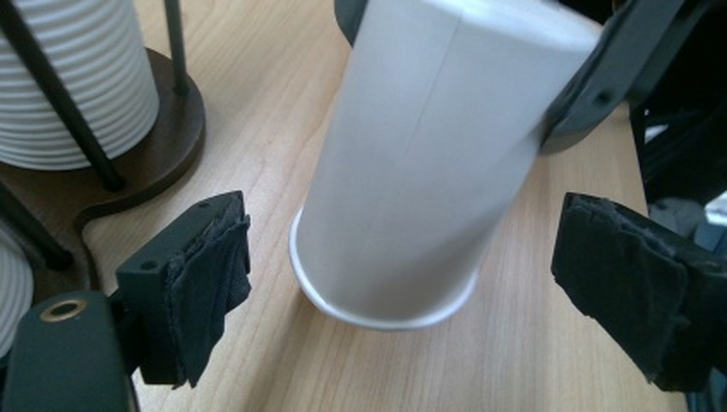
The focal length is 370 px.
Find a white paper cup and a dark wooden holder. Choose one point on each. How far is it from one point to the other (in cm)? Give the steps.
White paper cup: pixel (412, 172), depth ~ 9.2 cm
Dark wooden holder: pixel (162, 129), depth ~ 18.4 cm
Difference across the image ~ 11.6 cm
Depth difference = 18.4 - 9.2 = 9.2 cm
Distance = sqrt(difference across the image**2 + depth difference**2) = sqrt(11.6**2 + 9.2**2) = 14.8 cm
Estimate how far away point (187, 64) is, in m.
0.225
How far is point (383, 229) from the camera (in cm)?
10.2
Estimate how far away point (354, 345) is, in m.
0.167
